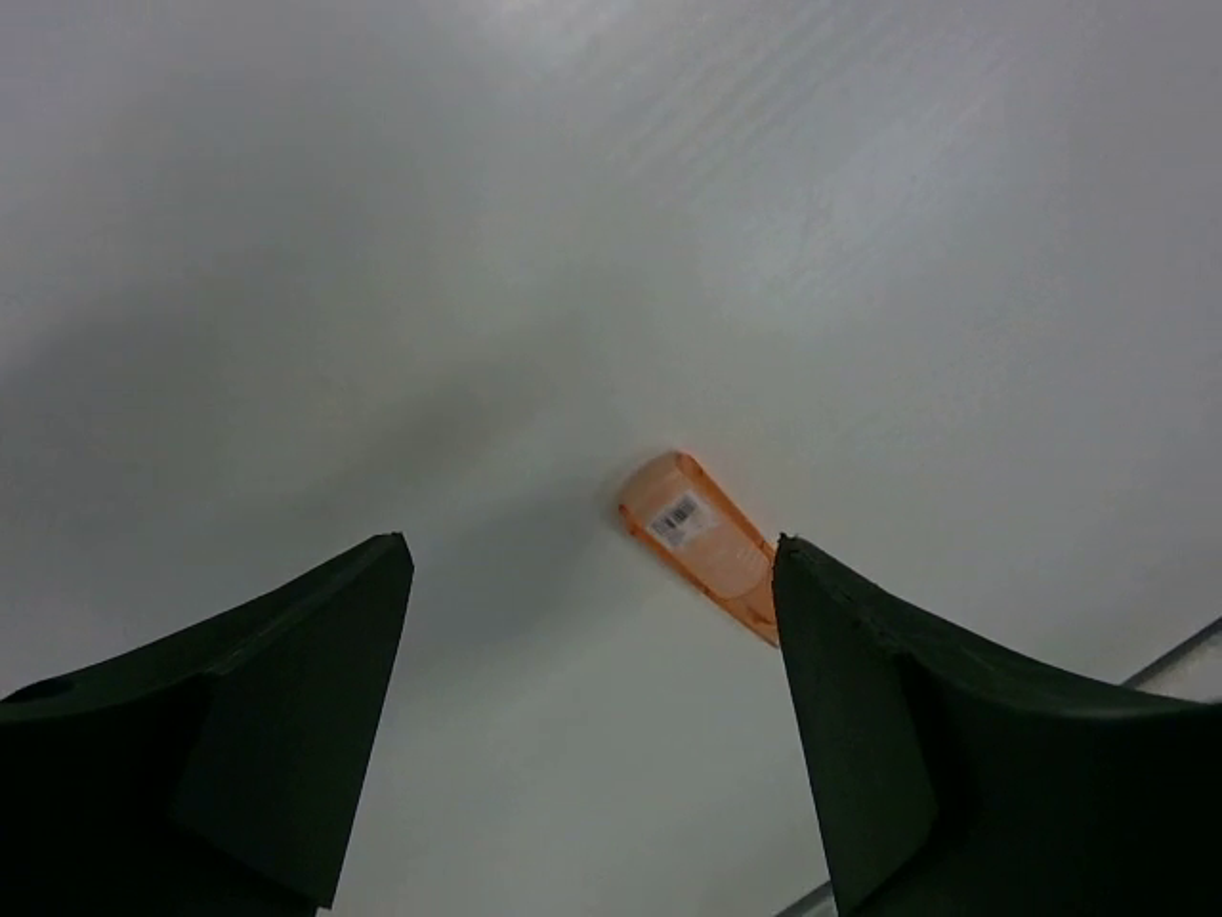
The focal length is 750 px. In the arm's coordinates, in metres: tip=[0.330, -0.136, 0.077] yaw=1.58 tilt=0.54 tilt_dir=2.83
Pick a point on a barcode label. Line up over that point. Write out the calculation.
Barcode label: pixel (690, 514)
Spot straight below the gripper: (550, 451)
Offset right in the image ≈ 0.038 m
Offset up in the image ≈ -0.018 m
Image right, in the arm's axes = (cos(yaw), sin(yaw)) = (cos(1.58), sin(1.58)) = (-0.009, 1.000)
Image up, in the arm's axes = (-sin(yaw), cos(yaw)) = (-1.000, -0.009)
Move = offset right * image right + offset up * image up = 0.038 * (-0.009, 1.000) + (-0.018) * (-1.000, -0.009) = (0.018, 0.038) m
Target = tip + move = (0.330, -0.136) + (0.018, 0.038) = (0.348, -0.098) m
Distance to move = sqrt(0.018^2 + 0.038^2) = 0.042 m
Lined up before the move (within 0.02 m)? 0.042 >= 0.02, so no
